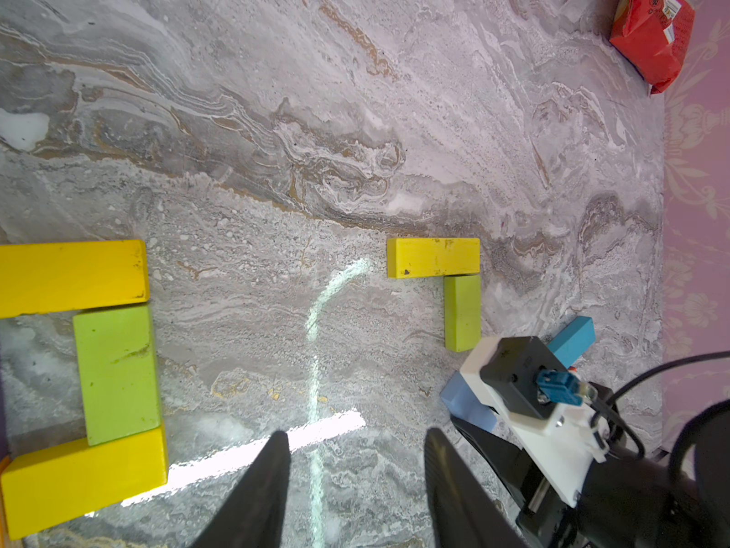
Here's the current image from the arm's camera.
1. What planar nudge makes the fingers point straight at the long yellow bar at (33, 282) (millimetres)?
left by 144, up by 22
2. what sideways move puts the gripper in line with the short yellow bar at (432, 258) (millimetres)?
right by 60
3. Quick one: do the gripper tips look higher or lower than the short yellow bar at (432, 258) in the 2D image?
lower
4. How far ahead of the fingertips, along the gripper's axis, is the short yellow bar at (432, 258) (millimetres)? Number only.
161
